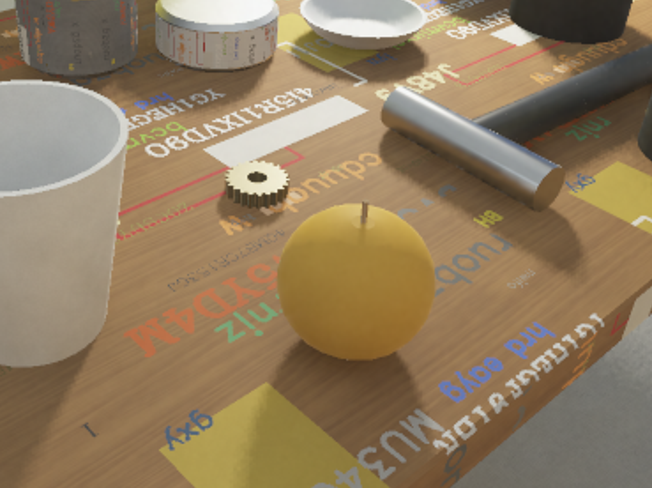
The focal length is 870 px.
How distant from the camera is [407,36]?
0.606 metres

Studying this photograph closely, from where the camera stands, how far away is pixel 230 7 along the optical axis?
579 mm

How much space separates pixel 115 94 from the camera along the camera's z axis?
54.1 centimetres

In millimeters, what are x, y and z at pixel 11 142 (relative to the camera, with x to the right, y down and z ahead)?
(-134, -43, 361)

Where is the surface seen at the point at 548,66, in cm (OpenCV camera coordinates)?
(15.7, -12.6, 62.5)

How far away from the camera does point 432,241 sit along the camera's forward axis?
44.5 centimetres

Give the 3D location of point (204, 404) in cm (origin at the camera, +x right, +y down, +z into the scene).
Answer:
(-4.8, 6.2, 34.5)

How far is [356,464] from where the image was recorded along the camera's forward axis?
0.329 m

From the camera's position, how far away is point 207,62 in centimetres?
56.8

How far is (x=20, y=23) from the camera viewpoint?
0.540m

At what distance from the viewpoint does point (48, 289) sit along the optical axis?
324 millimetres

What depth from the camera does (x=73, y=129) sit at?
35.9 centimetres
